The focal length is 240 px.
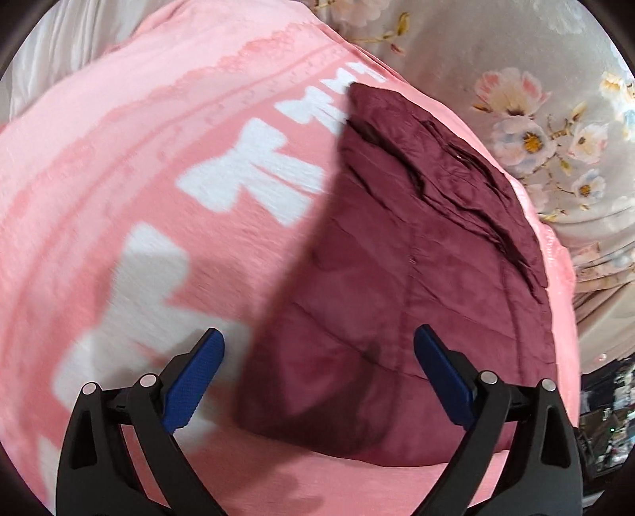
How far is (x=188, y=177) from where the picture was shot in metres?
0.142

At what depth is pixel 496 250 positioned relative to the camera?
258 mm

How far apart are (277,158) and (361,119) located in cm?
13.7

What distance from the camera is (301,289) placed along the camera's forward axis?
0.133m

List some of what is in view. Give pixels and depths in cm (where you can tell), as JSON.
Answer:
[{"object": "dark maroon quilted jacket", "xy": [413, 270], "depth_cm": 17.6}, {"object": "pink blanket", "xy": [119, 167], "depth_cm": 12.1}, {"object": "grey floral bedcover", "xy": [536, 99]}]

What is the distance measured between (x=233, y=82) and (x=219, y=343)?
0.280m

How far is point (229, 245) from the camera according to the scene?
5.27 inches

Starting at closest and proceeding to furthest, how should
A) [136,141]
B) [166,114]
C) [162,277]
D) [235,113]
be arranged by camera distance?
[162,277] < [136,141] < [166,114] < [235,113]

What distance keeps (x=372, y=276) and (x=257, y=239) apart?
7.5cm

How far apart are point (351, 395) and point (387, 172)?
198mm

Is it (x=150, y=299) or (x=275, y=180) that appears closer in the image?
(x=150, y=299)

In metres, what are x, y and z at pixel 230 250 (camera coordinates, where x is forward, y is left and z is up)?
(0.133, 0.049, 0.004)

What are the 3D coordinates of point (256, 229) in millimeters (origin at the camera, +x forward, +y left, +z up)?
(147, 37, 18)

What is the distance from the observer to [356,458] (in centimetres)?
9.7

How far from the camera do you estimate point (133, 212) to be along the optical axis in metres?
0.114

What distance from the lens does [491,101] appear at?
0.397 m

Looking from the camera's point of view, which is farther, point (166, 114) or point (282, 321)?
point (166, 114)

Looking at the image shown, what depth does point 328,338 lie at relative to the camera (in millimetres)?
123
